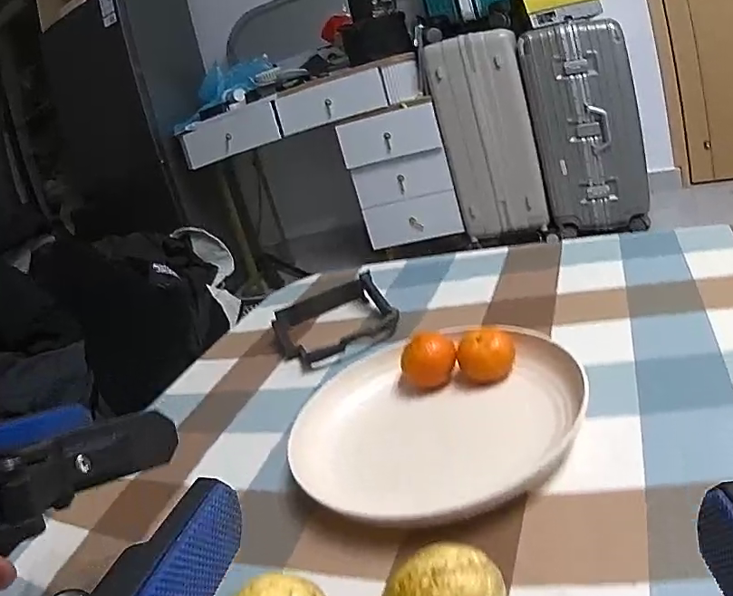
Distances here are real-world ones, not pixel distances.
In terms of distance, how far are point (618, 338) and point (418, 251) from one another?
64.23 inches

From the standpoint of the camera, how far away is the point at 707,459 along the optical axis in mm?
251

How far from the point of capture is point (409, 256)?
6.651ft

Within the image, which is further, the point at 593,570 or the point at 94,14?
the point at 94,14

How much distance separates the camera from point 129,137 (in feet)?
6.660

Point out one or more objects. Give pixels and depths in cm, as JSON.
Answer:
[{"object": "cream plate", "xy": [435, 458], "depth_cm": 33.2}]

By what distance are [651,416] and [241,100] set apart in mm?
1976

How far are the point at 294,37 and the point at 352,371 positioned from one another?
2.125 meters

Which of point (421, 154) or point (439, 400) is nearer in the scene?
point (439, 400)

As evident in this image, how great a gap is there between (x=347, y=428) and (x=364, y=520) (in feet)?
0.393

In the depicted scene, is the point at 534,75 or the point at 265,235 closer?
the point at 534,75

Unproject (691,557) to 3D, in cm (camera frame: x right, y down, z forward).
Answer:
(14.5, 12.0, 20.2)

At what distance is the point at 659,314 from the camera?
40.2cm

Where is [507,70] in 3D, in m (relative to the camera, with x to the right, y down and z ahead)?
(0.418, -0.725, 1.610)

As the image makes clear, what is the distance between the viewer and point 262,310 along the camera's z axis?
70.1 cm

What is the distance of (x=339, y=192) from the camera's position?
2380 mm

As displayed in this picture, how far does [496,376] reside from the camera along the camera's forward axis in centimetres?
37.8

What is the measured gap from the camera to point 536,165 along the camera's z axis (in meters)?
1.715
